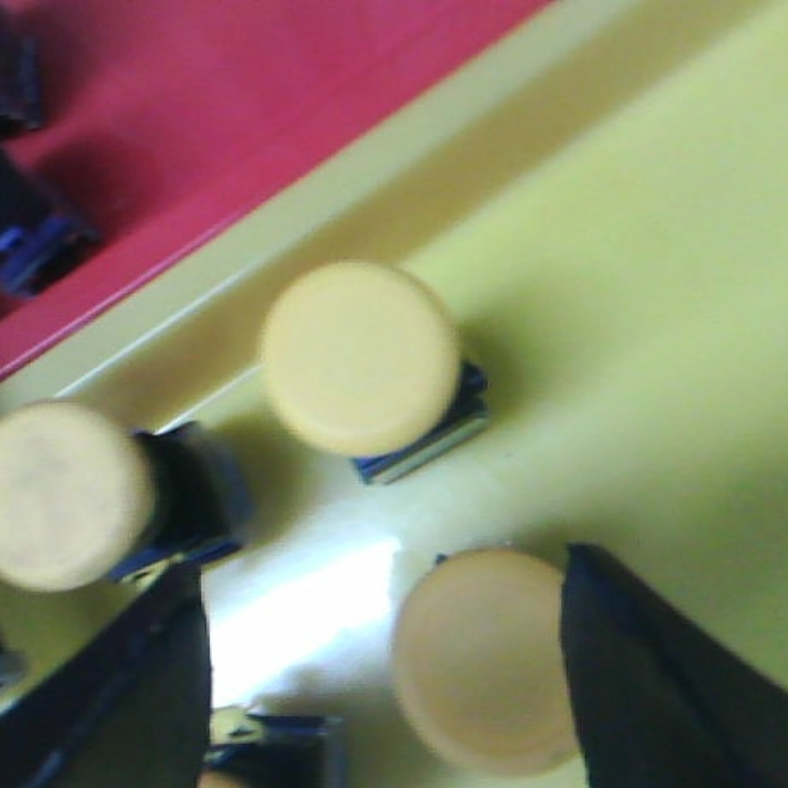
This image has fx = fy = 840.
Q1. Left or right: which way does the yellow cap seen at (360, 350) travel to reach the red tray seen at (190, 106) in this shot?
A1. left

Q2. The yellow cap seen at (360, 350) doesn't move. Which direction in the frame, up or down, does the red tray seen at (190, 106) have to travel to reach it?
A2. down

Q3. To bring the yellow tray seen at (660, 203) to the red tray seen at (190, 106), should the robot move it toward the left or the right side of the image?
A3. left

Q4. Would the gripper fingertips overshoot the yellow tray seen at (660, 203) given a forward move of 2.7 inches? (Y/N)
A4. N

